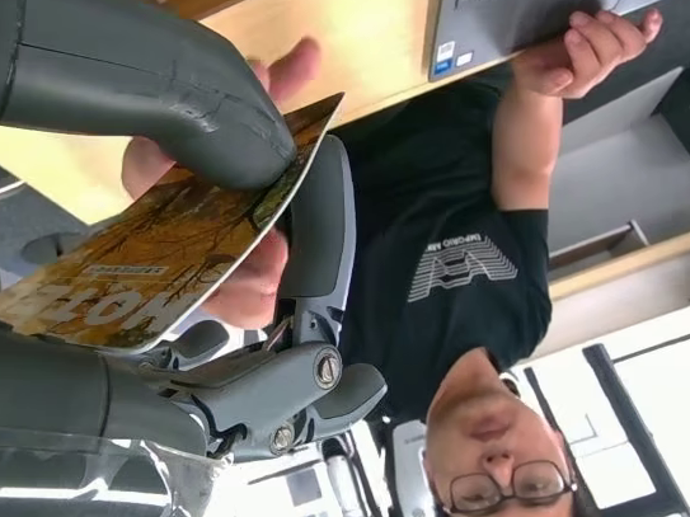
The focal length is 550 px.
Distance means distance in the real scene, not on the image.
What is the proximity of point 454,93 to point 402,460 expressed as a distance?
49.32 inches

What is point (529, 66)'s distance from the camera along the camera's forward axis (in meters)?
0.62

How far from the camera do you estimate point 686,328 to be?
12.879 ft

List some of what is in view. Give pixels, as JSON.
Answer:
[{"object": "card", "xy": [164, 254]}]

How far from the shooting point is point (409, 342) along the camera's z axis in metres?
0.77

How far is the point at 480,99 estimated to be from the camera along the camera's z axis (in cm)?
87.3

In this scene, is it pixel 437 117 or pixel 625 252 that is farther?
pixel 625 252

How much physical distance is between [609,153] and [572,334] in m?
0.90

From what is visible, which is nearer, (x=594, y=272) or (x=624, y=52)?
(x=624, y=52)

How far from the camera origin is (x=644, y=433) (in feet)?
13.05

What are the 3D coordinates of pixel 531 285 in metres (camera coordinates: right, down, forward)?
(0.279, 0.040, 0.879)

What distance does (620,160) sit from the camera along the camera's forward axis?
9.052ft

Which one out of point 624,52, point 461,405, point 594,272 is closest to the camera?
point 624,52

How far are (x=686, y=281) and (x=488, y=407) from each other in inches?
88.26

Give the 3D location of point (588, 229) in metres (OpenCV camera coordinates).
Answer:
(1.102, -0.136, 2.671)

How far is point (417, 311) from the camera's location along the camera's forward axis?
77.6cm

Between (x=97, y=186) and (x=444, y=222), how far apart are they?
0.49 meters

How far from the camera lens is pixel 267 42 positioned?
45.6 cm
